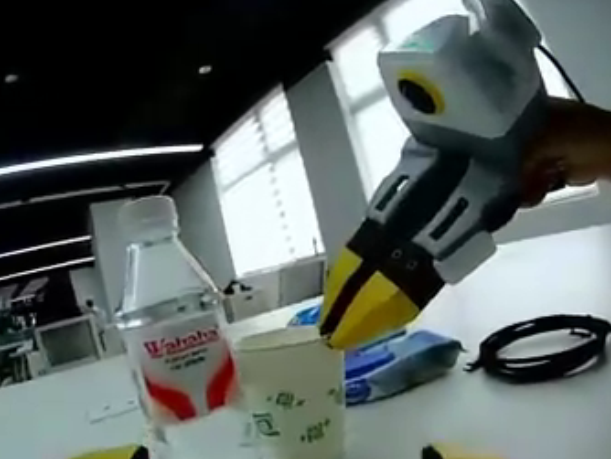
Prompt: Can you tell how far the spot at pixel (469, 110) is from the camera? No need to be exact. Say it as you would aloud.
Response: Seventeen centimetres.

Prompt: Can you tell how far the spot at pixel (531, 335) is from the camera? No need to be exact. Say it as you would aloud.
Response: Thirty-four centimetres.

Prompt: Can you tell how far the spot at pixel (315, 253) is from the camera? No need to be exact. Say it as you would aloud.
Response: Four hundred eleven centimetres.

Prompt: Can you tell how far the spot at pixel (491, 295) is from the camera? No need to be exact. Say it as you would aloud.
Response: Sixty centimetres.

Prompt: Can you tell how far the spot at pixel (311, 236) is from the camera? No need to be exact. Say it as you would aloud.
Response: Four hundred fourteen centimetres.

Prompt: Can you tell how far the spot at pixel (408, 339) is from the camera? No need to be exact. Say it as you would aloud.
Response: Thirty-nine centimetres.

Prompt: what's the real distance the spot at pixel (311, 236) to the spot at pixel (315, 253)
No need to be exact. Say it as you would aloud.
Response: Eighteen centimetres.

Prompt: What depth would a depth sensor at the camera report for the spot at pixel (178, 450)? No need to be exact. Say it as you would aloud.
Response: Sixteen centimetres.

